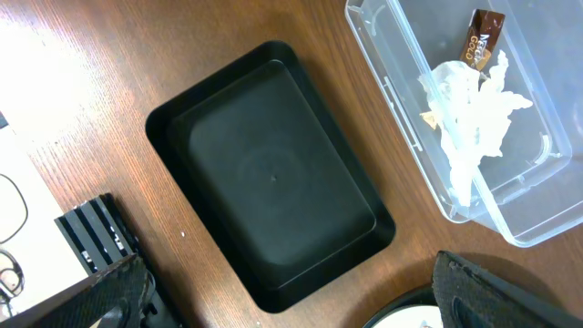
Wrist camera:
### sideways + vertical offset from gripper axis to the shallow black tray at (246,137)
left 5.7 cm / down 5.7 cm

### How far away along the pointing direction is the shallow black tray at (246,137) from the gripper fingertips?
27.1 cm

